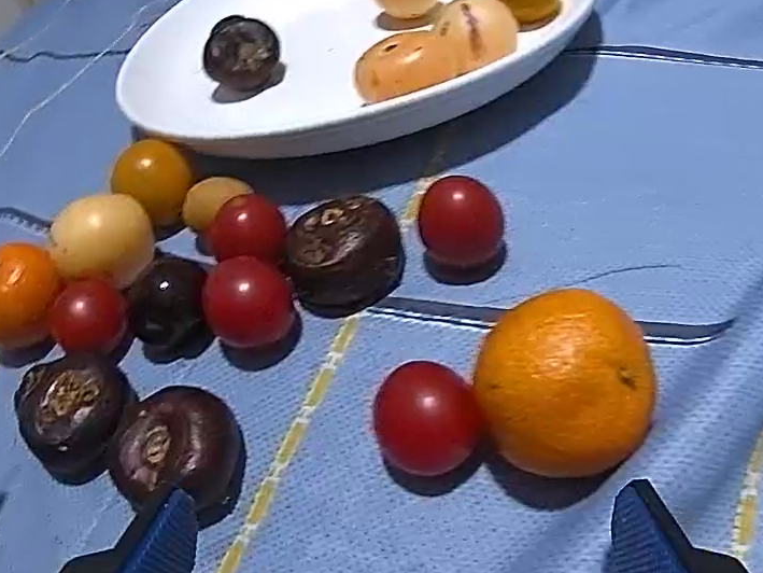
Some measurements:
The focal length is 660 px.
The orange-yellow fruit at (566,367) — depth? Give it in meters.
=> approximately 0.145 m
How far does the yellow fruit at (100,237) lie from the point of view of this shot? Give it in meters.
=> approximately 0.228 m
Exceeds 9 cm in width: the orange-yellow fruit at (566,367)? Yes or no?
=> no
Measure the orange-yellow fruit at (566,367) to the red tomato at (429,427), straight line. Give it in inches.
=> approximately 1.5 in
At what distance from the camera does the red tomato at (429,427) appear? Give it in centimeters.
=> approximately 16.3 cm
